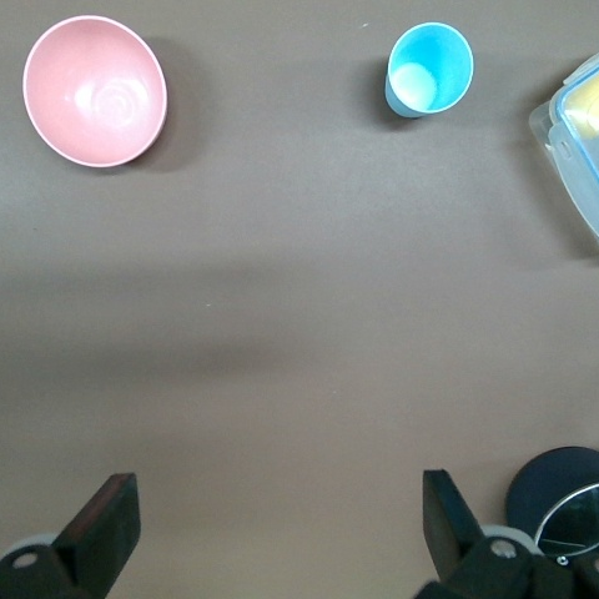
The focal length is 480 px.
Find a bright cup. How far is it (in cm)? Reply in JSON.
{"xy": [429, 69], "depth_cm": 49.2}
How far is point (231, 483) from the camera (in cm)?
59.3
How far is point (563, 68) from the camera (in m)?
0.51
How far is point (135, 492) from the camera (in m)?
0.15
